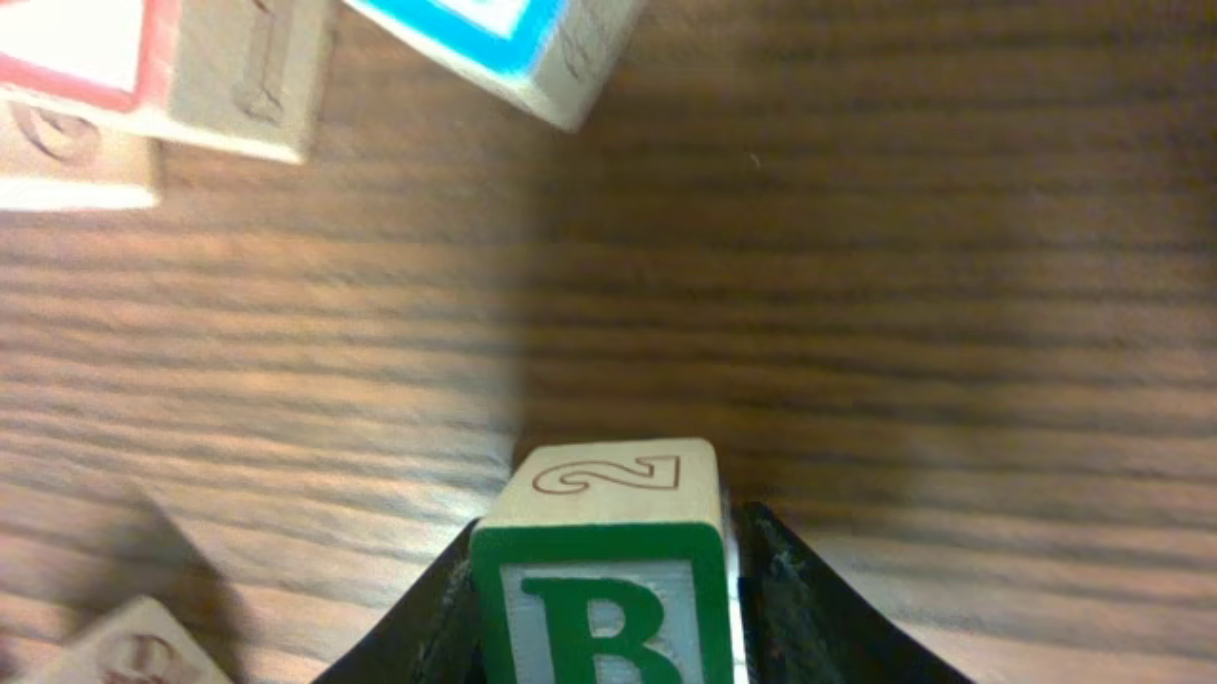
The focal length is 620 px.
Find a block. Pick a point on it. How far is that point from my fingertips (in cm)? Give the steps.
Where the fingertips would meet: pixel (601, 565), depth: about 9.5 cm
Block: pixel (598, 551), depth: about 7.2 cm
Ahead = object depth - fingertip depth = 7.2 - 9.5 = -2.3 cm
Right of the fingertips: about 0.0 cm
Down from the fingertips: about -1.0 cm
Straight-line distance = sqrt(ahead^2 + right^2 + down^2) = sqrt((-2.3)^2 + 0.0^2 + (-1.0)^2) = 2.5 cm
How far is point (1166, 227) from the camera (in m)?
0.085
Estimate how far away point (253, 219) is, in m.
0.105
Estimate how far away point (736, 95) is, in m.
0.090
